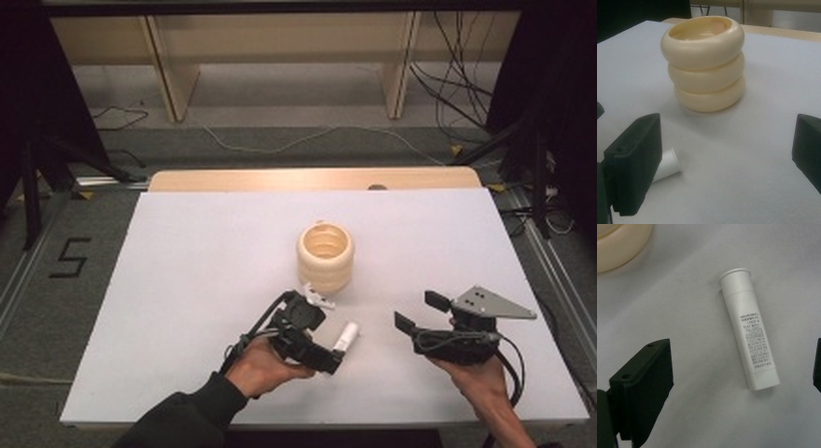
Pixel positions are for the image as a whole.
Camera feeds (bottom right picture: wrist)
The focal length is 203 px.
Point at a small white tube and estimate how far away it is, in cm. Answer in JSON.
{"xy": [749, 329], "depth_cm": 14.5}
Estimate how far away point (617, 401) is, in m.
0.07
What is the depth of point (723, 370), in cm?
15.9
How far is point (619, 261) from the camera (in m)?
0.16
